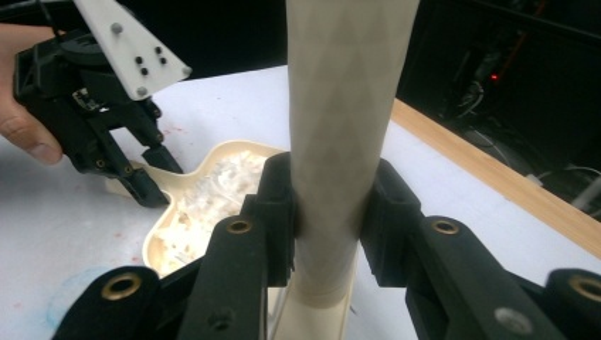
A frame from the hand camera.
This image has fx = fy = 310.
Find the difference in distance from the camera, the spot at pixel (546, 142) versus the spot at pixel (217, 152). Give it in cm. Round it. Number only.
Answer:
120
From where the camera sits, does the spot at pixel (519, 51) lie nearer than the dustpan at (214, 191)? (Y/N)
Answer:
N
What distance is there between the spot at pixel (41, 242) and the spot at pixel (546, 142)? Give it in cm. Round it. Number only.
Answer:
191
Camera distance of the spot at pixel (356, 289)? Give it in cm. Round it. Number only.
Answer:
24
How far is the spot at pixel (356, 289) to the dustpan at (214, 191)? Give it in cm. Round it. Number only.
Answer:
14
